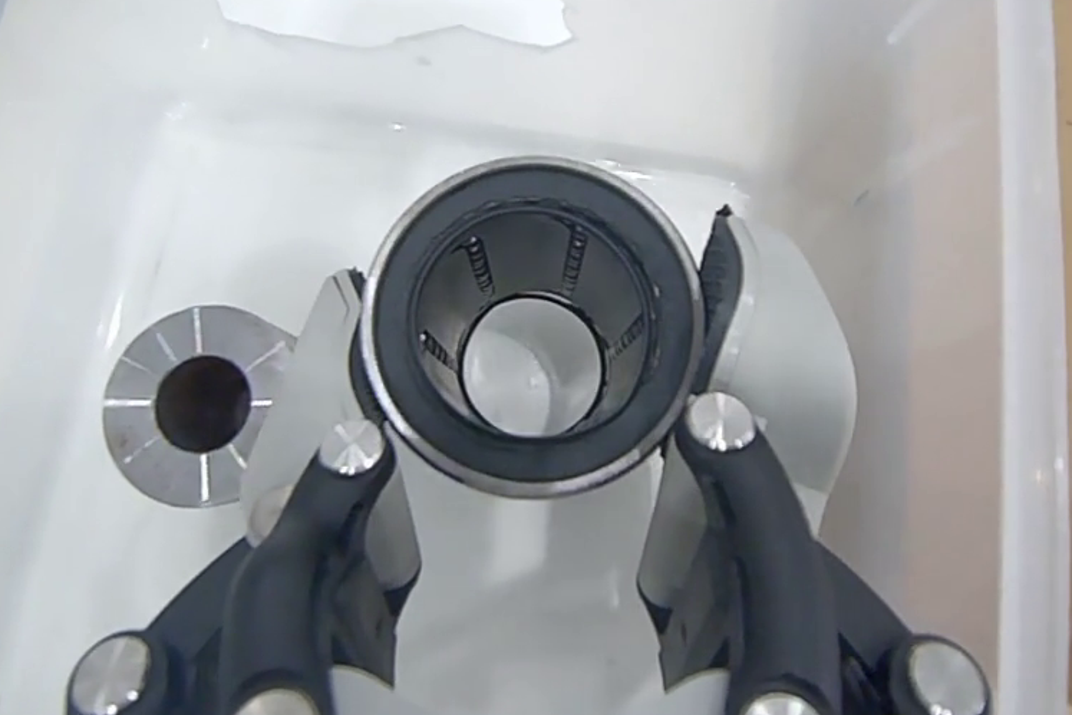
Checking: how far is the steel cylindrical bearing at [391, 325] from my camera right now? ~4.1 in
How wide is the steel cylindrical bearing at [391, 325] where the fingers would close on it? ~2.0 in
